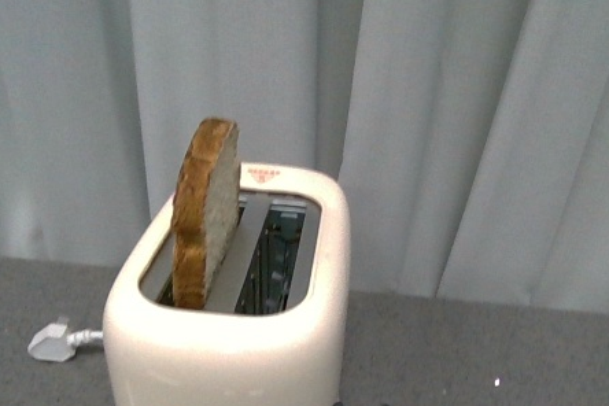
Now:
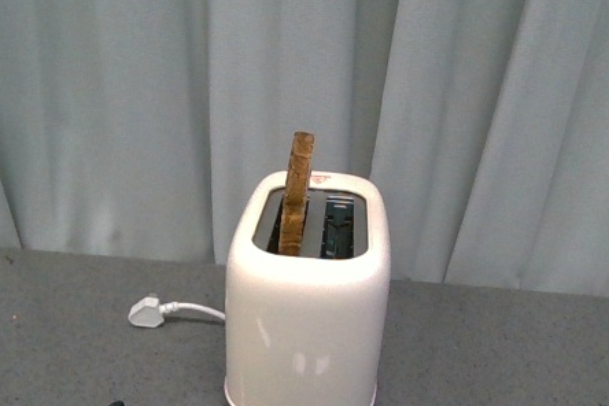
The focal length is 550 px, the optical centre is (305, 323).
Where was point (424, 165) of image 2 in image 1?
[411, 153]
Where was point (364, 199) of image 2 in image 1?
[319, 207]
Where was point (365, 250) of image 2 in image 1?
[303, 296]
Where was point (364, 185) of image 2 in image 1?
[324, 185]
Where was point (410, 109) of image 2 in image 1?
[393, 79]
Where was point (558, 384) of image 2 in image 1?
out of view
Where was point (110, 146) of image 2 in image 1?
[16, 125]
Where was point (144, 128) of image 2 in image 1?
[54, 103]
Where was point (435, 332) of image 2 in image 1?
[420, 369]
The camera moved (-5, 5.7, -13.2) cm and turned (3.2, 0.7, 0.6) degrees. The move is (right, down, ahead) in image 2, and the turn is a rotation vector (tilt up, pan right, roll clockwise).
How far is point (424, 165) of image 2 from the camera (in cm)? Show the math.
Match in image 1: (411, 153)
Lens distortion: small
Corrected for the turn = (411, 153) rotated by (-3.2, -0.7, -0.6) degrees = (401, 185)
Shift in x = 401 - 424 = -23 px
Pixels from centre = 401 - 305 = 96 px
Depth = (focal length × move right - pixels from centre × move ahead) / shift = (550 × (-5) - 96 × (-13.2)) / (-23) = (-2750 - (-1267.2)) / (-23) = -1482.8 / (-23) = 64.5 cm
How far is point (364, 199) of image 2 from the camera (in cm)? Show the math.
Match in image 1: (319, 207)
Lens distortion: small
Corrected for the turn = (319, 207) rotated by (-3.2, -0.7, -0.6) degrees = (311, 239)
Shift in x = 311 - 364 = -53 px
Pixels from centre = 311 - 305 = 6 px
Depth = (focal length × move right - pixels from centre × move ahead) / shift = (550 × (-5) - 6 × (-13.2)) / (-53) = (-2750 - (-79.2)) / (-53) = -2670.8 / (-53) = 50.4 cm
